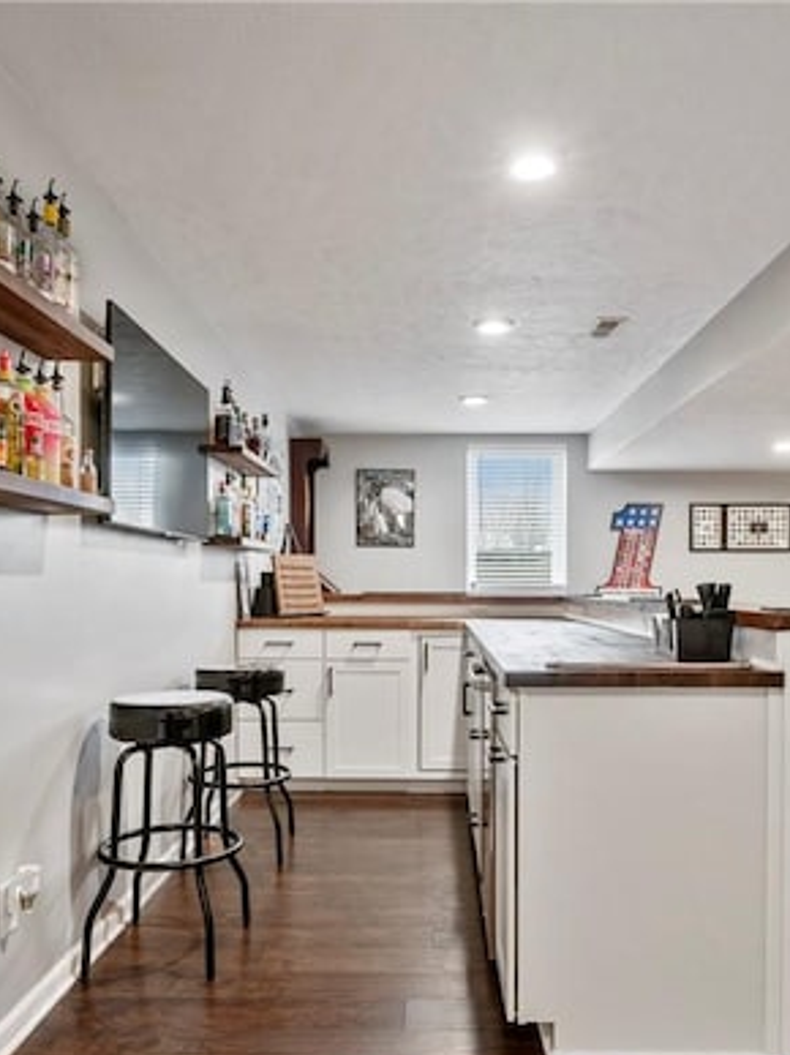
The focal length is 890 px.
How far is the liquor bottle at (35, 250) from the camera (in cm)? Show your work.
Edges: (37, 197), (37, 288)
Actual span: about 20.0 cm
Span in the image = 288 - 197 = 91 px
Depth = focal length * actual span / span in the image = 890 * 20.0 / 91 = 195.6 cm
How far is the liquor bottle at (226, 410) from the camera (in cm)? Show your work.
Edges: (228, 381), (228, 447)
Actual span: about 28.2 cm
Span in the image = 447 - 381 = 66 px
Depth = focal length * actual span / span in the image = 890 * 28.2 / 66 = 380.3 cm
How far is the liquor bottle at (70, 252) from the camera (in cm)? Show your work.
Edges: (64, 193), (75, 310)
Actual span: about 27.2 cm
Span in the image = sqrt((75 - 64)^2 + (310 - 193)^2) = 118 px
Depth = focal length * actual span / span in the image = 890 * 27.2 / 118 = 205.2 cm
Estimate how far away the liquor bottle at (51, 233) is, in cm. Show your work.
Edges: (49, 180), (58, 303)
Actual span: about 27.9 cm
Span in the image = sqrt((58 - 49)^2 + (303 - 180)^2) = 123 px
Depth = focal length * actual span / span in the image = 890 * 27.9 / 123 = 201.9 cm
